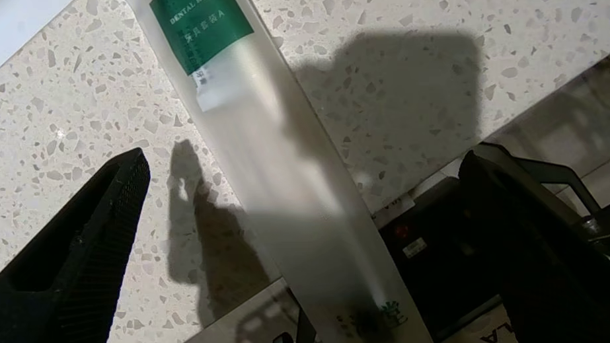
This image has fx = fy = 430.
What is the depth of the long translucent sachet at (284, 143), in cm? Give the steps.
Real size ≈ 4.0 cm
Edges: (226, 176), (320, 123)
Apparent size = √((320 - 226)² + (176 - 123)²) = 108 px
Distance from the camera = focal length × real size / apparent size = 430 × 4.0 / 108 = 15.9 cm
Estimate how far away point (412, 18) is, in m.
0.146
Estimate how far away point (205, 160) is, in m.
0.164
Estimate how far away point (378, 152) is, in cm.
15.2
